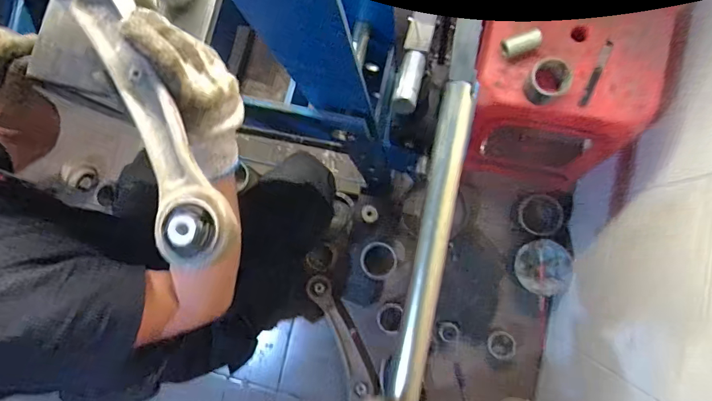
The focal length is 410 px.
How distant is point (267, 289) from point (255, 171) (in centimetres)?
42.6

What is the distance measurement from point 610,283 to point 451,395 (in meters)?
0.48

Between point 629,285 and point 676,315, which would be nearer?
point 676,315

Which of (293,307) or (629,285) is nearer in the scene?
(629,285)

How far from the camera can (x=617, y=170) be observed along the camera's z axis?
82.5 centimetres

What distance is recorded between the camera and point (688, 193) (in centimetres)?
61.2

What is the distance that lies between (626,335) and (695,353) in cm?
14.1

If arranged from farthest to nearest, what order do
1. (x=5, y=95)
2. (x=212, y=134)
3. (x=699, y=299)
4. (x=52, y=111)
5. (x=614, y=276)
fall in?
(x=614, y=276), (x=52, y=111), (x=699, y=299), (x=5, y=95), (x=212, y=134)

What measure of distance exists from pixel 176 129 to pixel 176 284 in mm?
227

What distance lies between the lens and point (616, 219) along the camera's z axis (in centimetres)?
79.3

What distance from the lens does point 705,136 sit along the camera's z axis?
0.60 m

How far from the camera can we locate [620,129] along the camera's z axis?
639mm

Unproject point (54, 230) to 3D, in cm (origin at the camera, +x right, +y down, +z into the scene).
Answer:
(-40.4, 4.0, 55.3)

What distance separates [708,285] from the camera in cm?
53.8

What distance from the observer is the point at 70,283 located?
454mm

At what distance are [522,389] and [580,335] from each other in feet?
0.74

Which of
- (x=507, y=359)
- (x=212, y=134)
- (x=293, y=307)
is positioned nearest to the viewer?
(x=212, y=134)

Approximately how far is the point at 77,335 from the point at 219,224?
0.25 metres

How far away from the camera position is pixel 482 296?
1.02m

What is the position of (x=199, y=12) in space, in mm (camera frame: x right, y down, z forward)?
(-168, -201, 441)

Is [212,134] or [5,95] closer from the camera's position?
[212,134]

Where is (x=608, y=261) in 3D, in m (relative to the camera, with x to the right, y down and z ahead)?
(0.479, 0.116, 0.782)

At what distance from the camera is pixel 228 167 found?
1.503ft
